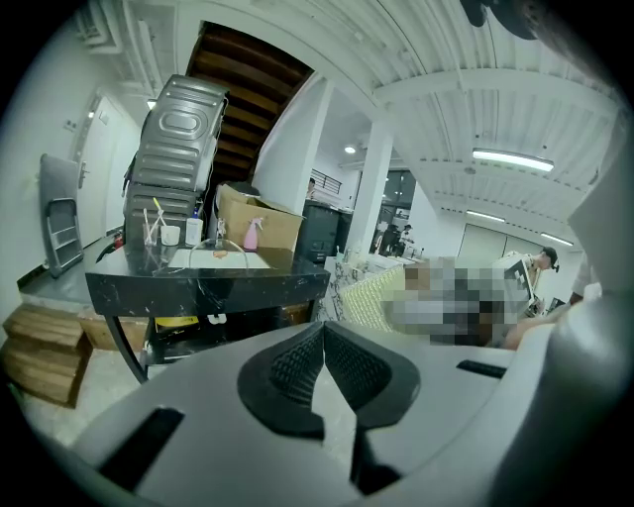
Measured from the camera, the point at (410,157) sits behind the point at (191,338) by 177 cm.
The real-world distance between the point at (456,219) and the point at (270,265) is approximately 706 cm.
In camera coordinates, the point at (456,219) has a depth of 469 cm.
